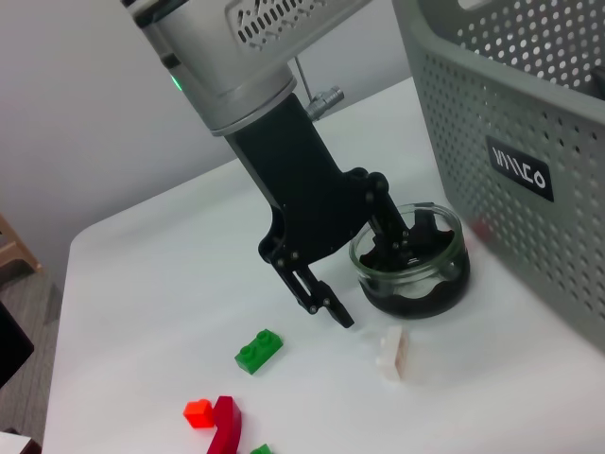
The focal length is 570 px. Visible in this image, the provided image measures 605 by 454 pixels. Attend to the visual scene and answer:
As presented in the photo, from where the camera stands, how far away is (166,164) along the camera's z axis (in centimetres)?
68.7

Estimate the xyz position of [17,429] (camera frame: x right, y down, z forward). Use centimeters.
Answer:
(-81.4, 56.1, 161.8)

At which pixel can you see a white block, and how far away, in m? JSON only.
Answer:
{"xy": [389, 353], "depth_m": 0.343}

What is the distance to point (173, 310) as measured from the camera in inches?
19.00

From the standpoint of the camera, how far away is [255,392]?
0.376m

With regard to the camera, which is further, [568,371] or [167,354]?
[167,354]

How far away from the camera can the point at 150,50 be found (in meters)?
0.619

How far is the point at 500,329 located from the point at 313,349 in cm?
12.2

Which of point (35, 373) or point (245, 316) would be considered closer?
point (245, 316)

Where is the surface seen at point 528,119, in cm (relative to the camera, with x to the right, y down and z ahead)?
(10.0, -5.0, 26.2)

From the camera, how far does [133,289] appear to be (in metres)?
0.531

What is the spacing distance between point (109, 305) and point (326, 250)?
0.268 metres

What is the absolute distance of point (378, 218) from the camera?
0.371 metres

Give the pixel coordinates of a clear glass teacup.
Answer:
(421, 274)

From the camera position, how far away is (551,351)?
32.3cm

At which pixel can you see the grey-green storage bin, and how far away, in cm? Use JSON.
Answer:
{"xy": [529, 85], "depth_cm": 24.4}

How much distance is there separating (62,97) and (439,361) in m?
0.491

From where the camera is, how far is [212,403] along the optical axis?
1.255 feet

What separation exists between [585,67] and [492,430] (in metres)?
0.315

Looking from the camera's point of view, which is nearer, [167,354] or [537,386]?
[537,386]
